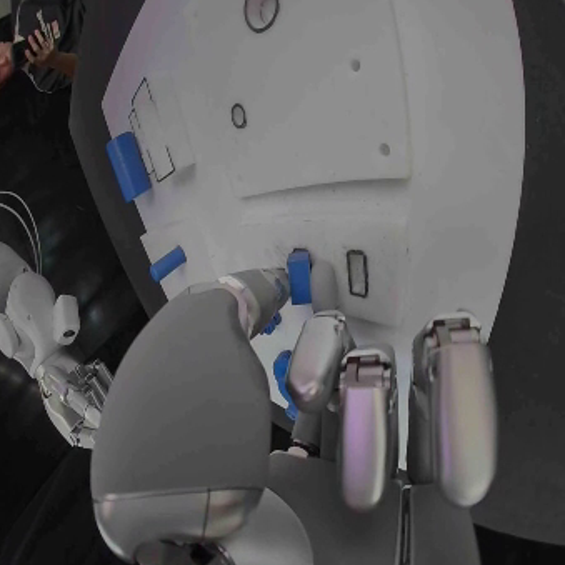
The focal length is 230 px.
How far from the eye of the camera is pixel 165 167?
164 millimetres

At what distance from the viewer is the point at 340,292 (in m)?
0.136

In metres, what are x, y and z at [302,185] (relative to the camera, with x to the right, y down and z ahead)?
(0.010, -0.041, 0.119)

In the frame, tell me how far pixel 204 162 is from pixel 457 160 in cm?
16.5

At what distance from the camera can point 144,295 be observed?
1.501ft

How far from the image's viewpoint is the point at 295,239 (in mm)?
138

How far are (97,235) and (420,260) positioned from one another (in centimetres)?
110.0

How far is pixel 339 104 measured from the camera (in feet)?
0.293

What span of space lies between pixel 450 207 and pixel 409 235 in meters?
0.024

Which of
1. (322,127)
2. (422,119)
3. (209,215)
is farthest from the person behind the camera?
(209,215)

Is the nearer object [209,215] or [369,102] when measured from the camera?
[369,102]

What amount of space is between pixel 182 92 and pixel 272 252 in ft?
0.401

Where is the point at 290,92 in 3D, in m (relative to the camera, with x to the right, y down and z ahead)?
(0.004, -0.074, 0.099)

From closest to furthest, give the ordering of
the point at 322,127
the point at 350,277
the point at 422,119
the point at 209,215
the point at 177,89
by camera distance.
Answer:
the point at 422,119 < the point at 322,127 < the point at 350,277 < the point at 177,89 < the point at 209,215

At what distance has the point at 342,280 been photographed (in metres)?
0.131

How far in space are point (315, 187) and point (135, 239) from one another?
34.6 cm

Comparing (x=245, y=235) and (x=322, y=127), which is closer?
(x=322, y=127)

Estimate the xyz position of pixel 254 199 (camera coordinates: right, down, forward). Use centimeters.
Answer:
(-1.9, -4.6, 15.5)

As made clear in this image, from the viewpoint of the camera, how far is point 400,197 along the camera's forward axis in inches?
3.84

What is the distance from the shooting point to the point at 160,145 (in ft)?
0.522

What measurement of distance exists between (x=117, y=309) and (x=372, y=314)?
1.162 metres

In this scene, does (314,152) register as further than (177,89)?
No

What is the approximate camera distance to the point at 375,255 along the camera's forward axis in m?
0.111
